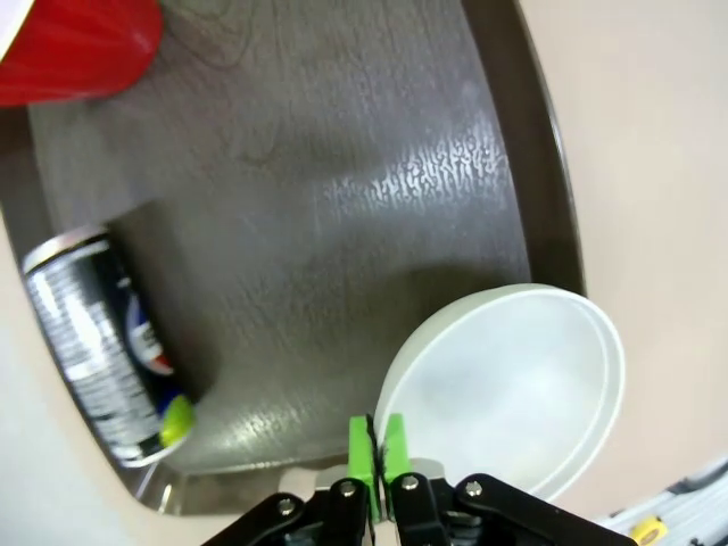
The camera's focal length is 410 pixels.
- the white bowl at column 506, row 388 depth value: 16.9 centimeters
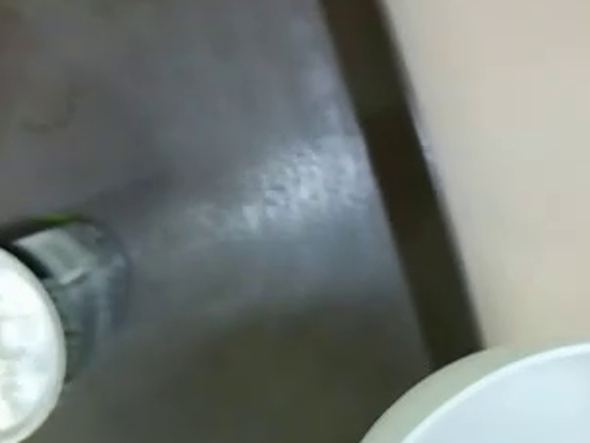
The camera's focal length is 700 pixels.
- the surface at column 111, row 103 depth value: 26.8 centimeters
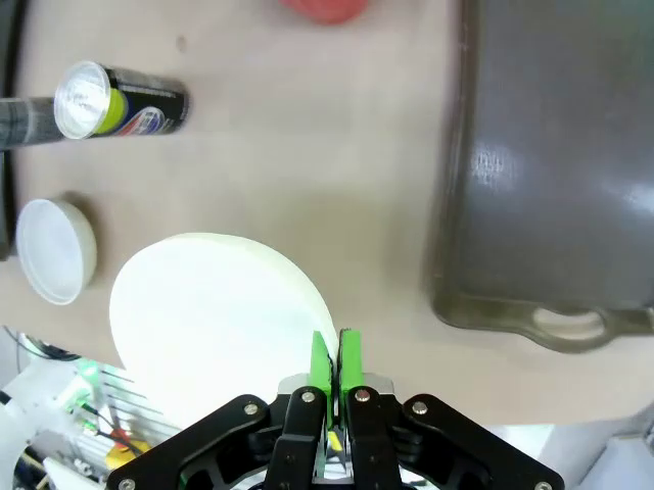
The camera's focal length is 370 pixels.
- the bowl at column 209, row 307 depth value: 15.9 centimeters
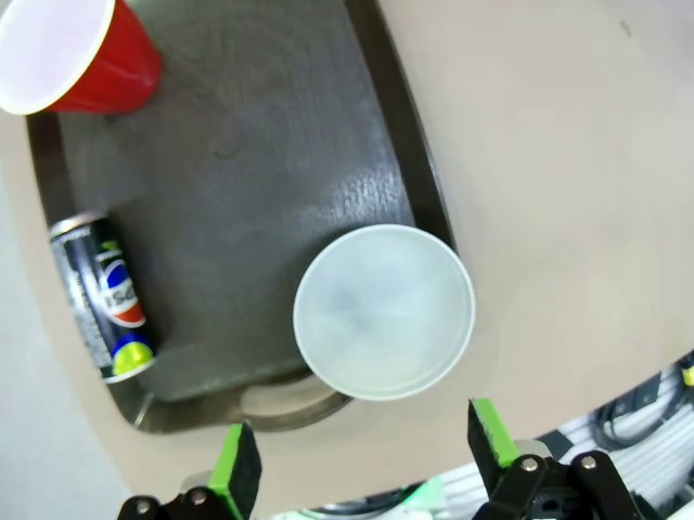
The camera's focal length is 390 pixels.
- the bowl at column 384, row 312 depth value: 28.9 centimeters
